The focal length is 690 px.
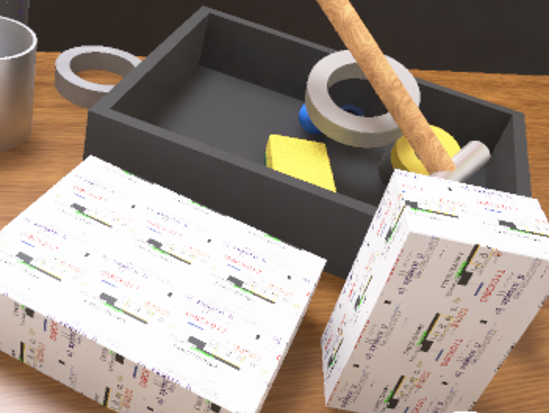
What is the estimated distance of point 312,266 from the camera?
1.759 ft

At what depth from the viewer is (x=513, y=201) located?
463 mm

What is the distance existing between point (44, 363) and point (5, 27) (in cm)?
34.8

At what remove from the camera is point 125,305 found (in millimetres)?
457

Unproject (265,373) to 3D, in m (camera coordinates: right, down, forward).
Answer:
(-0.007, 0.105, 0.446)

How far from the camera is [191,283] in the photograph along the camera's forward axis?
0.49m

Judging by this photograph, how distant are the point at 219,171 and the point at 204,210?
52 millimetres

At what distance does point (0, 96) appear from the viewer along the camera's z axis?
59.9cm

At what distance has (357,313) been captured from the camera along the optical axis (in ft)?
1.57

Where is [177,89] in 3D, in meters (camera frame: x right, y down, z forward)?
(-0.115, -0.138, 0.803)

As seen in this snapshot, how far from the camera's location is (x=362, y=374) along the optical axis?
488 millimetres

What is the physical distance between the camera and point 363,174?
76.0 cm

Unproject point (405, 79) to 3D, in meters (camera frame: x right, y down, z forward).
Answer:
(0.137, -0.134, 0.727)

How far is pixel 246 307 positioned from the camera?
48.5 cm

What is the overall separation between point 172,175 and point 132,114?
0.344 feet
